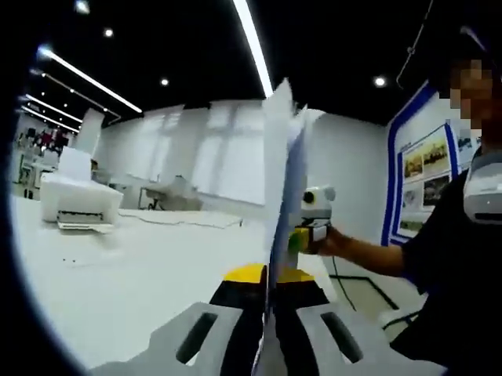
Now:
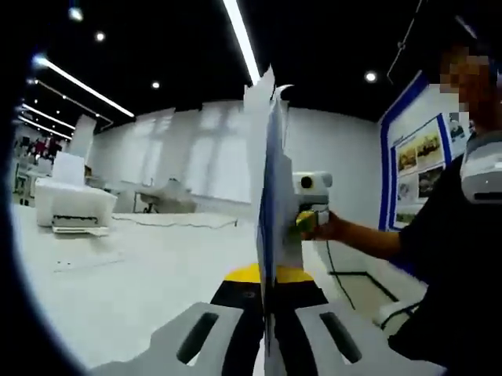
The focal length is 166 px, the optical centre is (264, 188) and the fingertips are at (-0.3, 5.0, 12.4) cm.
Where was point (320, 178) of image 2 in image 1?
[322, 192]
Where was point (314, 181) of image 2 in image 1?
[315, 196]
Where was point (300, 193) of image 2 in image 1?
[303, 208]
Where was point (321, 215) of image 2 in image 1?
[318, 231]
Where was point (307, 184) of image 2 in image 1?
[309, 199]
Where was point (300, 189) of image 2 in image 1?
[304, 204]
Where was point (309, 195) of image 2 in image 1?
[311, 210]
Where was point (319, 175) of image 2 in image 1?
[321, 189]
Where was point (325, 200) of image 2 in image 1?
[327, 215]
